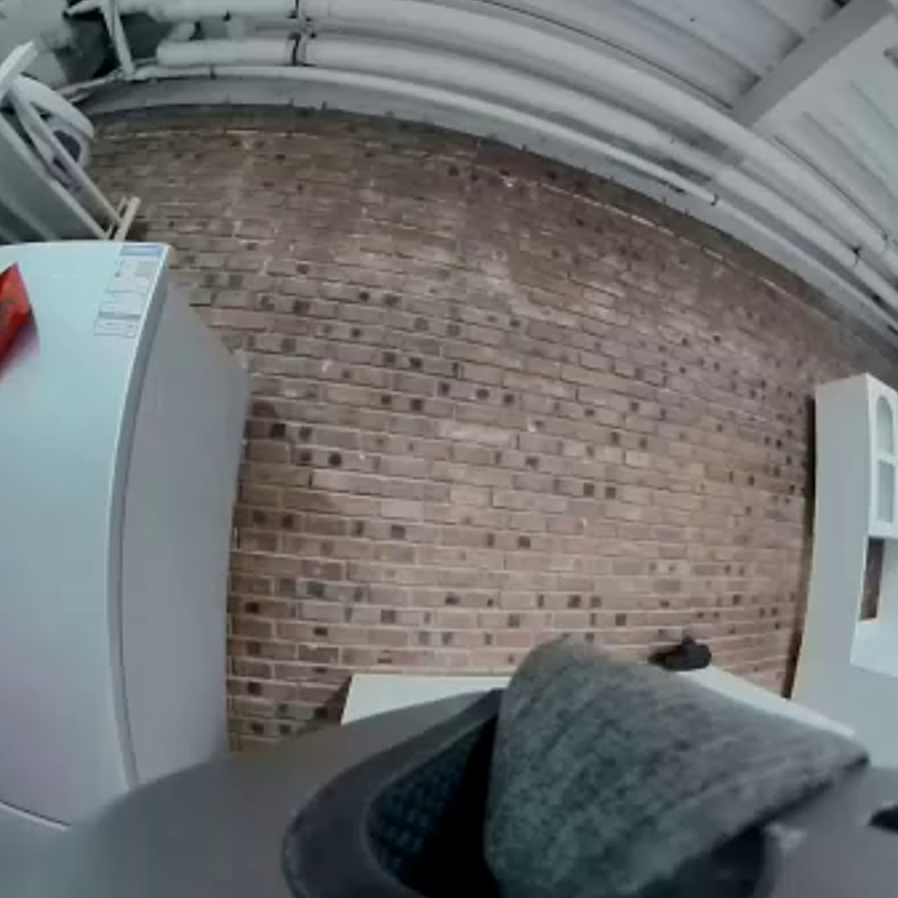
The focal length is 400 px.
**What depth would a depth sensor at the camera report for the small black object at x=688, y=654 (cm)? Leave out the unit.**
124.4

